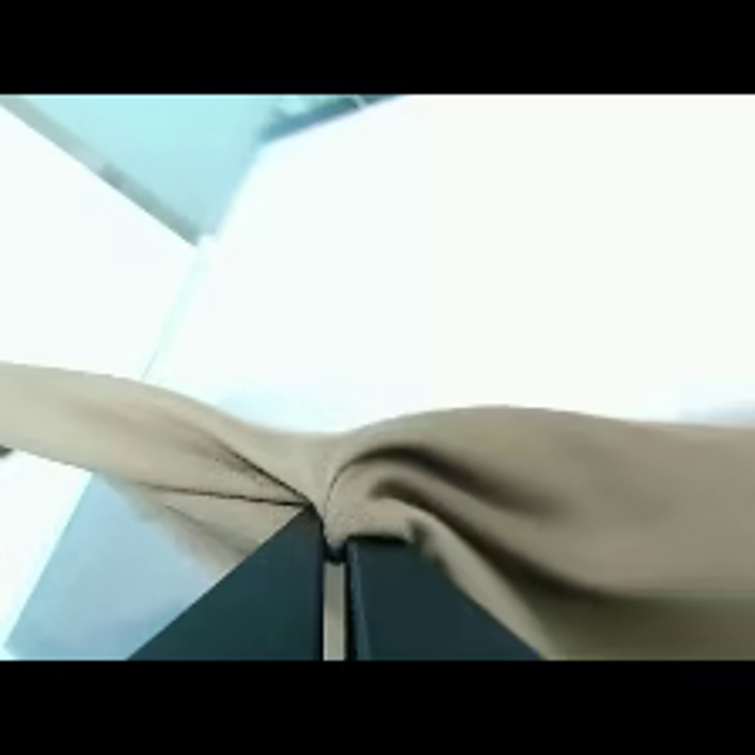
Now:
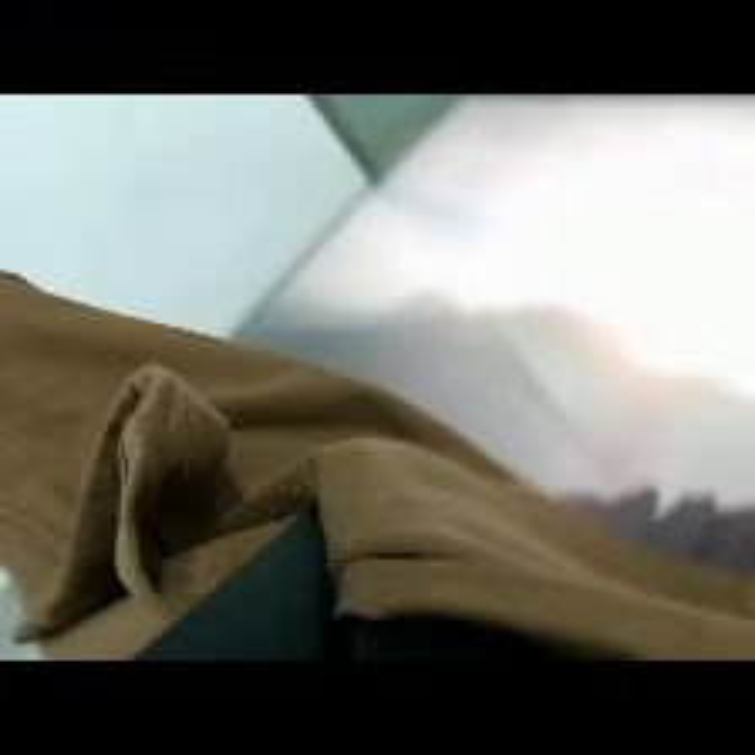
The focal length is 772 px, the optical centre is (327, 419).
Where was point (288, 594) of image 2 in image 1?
on the gripper
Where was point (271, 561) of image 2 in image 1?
on the gripper
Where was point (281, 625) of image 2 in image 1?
on the gripper
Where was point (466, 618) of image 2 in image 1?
on the gripper
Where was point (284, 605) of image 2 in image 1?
on the gripper
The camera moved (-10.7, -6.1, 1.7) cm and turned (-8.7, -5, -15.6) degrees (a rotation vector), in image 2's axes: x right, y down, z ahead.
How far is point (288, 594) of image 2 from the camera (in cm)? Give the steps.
Same point in image 1: it moves with the camera, so can't triangulate
Depth: about 11.6 cm
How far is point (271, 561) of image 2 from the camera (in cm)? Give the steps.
Same point in image 1: it moves with the camera, so can't triangulate
Depth: about 12.9 cm
